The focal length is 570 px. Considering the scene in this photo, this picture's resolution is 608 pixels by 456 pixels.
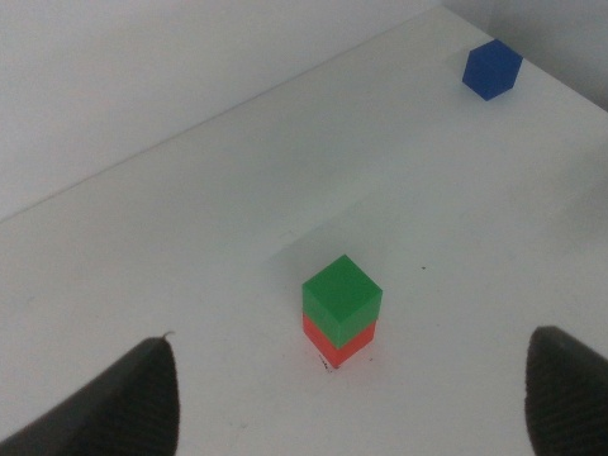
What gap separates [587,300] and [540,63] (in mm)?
562

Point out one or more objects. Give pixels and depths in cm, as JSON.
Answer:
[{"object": "small matte red cube", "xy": [335, 356], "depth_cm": 53.5}, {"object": "small matte green cube", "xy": [343, 291], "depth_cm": 48.7}]

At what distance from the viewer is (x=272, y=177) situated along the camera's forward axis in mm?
701

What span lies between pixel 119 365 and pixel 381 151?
0.638 metres

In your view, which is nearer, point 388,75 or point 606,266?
point 606,266

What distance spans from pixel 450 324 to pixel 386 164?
225 mm

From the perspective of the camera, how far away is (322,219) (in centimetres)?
65.9

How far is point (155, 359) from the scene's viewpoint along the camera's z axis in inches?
4.19

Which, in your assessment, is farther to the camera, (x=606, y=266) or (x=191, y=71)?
(x=191, y=71)

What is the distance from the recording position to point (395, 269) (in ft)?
2.014

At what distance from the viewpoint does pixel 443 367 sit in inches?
21.53

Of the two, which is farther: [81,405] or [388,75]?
[388,75]

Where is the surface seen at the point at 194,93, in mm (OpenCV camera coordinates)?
(-135, -167, 722)

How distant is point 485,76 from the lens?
0.746 meters

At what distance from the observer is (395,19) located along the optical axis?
85.3 cm

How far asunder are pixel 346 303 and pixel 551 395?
38.0 cm

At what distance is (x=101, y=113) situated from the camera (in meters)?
0.662

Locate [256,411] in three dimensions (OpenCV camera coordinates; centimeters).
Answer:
(-4.4, 16.9, 53.4)
